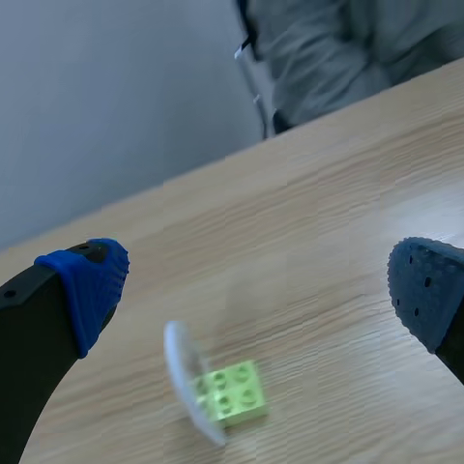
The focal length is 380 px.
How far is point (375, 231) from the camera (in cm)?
31.5
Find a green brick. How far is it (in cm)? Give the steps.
Position in the image: (232, 387)
Edges: (222, 369), (239, 423)
Size in the image = √((239 - 222)² + (423 - 369)²) = 57 px
Real size ≈ 3.6 cm
Depth = focal length · real size / size in the image = 380 · 3.6 / 57 = 24.0 cm
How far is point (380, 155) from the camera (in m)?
0.36
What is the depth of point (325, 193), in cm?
35.7
